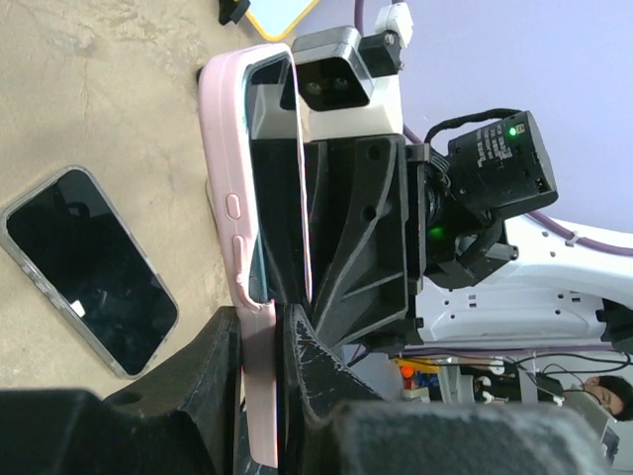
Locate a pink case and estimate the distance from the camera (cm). (221, 148), 10.7 centimetres
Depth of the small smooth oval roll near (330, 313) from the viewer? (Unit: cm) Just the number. No small smooth oval roll in this image
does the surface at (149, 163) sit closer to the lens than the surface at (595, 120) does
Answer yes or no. Yes
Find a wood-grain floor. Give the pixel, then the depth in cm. Not visible
